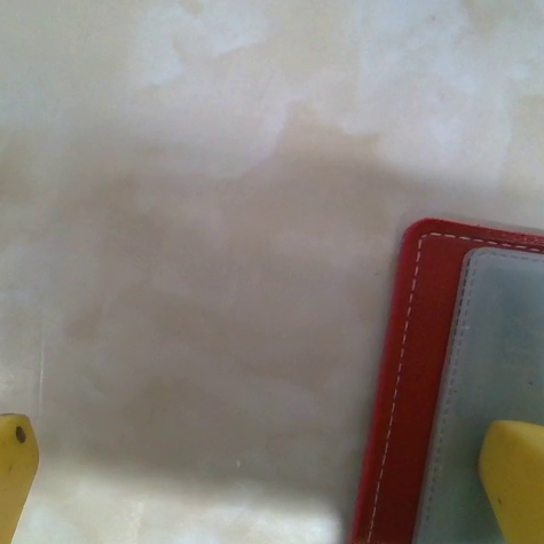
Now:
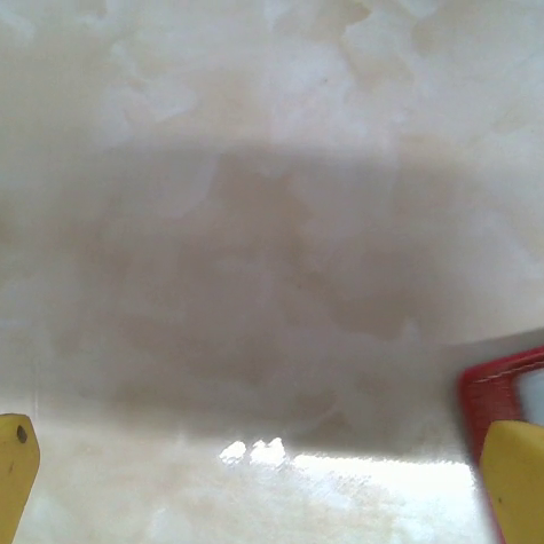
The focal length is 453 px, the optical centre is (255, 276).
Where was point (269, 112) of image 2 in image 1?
[358, 53]
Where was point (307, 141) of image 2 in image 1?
[402, 93]
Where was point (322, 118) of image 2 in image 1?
[423, 66]
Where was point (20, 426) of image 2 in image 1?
on the gripper
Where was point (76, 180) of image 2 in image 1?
[105, 121]
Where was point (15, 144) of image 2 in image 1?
[29, 70]
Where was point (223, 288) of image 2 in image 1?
[283, 269]
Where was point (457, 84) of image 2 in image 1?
out of view
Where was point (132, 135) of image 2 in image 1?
[181, 69]
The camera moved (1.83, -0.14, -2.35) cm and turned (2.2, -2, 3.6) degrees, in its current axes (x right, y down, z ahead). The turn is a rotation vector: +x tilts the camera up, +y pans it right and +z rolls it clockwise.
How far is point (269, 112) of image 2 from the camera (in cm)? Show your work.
In image 1: (358, 53)
Lens distortion: small
Corrected for the turn = (358, 53) rotated by (-2.2, 2, -3.6) degrees = (359, 66)
Parallax in x = 359 - 269 = 90 px
Pixels from centre = 359 - 255 = 104 px
Depth = (focal length * move right - pixels from centre * move ahead) / parallax = (453 * 1.83 - 104 * (-2.35)) / 90 = (828.99 - (-244.4)) / 90 = 1073.39 / 90 = 11.9 cm
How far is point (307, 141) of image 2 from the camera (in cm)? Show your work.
In image 1: (402, 93)
Lens distortion: small
Corrected for the turn = (402, 93) rotated by (-2.2, 2, -3.6) degrees = (406, 102)
Parallax in x = 406 - 307 = 99 px
Pixels from centre = 406 - 255 = 151 px
Depth = (focal length * move right - pixels from centre * move ahead) / parallax = (453 * 1.83 - 151 * (-2.35)) / 99 = (828.99 - (-354.85)) / 99 = 1183.84 / 99 = 12.0 cm
